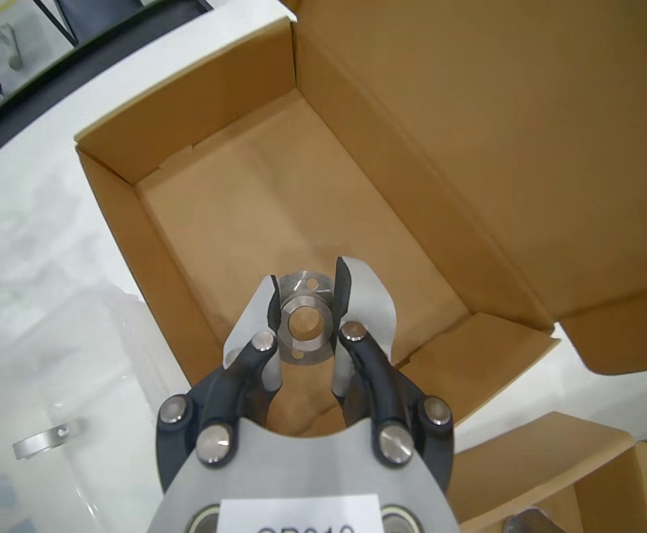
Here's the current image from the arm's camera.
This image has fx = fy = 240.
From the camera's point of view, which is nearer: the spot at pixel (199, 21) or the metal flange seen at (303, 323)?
metal flange seen at (303, 323)
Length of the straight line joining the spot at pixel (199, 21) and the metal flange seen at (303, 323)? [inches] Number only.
16.3
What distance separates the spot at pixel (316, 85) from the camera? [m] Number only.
0.213
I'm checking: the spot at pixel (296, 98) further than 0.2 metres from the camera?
yes
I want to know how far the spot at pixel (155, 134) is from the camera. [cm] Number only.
20.4
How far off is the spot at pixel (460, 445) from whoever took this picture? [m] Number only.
0.200
